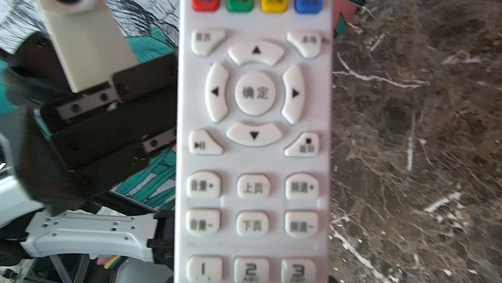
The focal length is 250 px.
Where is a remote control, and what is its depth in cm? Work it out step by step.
Pixel: (254, 145)
Edges: (177, 135), (329, 138)
Apparent size = √((329 - 177)² + (138 - 135)²) = 152 px
Physical size ≈ 4.6 cm
Depth = focal length × physical size / apparent size = 250 × 4.6 / 152 = 7.6 cm
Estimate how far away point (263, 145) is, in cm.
7.4
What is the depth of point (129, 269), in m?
0.808
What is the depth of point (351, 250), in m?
0.332
